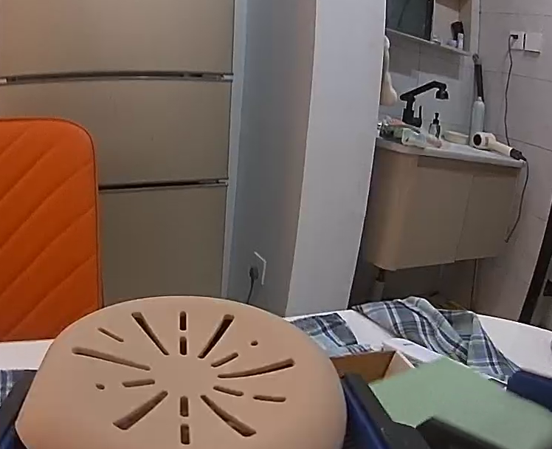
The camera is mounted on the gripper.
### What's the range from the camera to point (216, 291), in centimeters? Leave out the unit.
115

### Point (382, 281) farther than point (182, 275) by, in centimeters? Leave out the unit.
89

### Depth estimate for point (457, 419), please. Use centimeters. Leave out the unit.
18

